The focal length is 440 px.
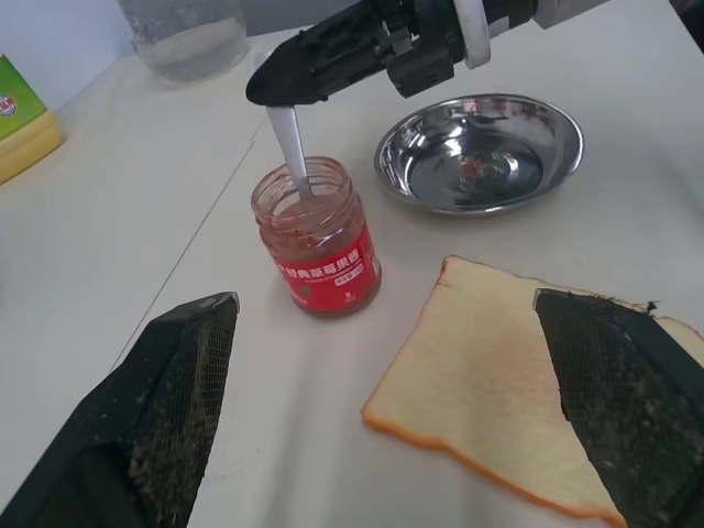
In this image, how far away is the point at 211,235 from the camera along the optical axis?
0.34 meters

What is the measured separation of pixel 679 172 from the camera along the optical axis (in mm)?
266

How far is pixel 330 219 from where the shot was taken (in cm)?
20.9

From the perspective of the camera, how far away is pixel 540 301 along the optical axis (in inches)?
3.97

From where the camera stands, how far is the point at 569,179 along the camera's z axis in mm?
284

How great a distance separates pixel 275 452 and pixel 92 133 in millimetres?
508

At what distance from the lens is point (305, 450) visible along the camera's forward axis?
0.20m

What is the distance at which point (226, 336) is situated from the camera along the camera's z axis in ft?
0.30

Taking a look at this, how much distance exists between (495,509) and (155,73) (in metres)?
0.70

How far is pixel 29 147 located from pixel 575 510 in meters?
0.62

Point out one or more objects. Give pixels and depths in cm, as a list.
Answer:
- round steel dish (481, 149): 32.1 cm
- spoon (292, 149): 22.4 cm

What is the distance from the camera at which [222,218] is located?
0.35 meters

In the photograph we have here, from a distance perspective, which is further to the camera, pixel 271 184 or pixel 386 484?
pixel 271 184

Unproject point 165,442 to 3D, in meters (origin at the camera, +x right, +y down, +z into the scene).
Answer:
(-0.027, 0.026, 0.063)

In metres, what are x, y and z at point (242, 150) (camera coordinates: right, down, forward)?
(-0.105, -0.112, 0.416)
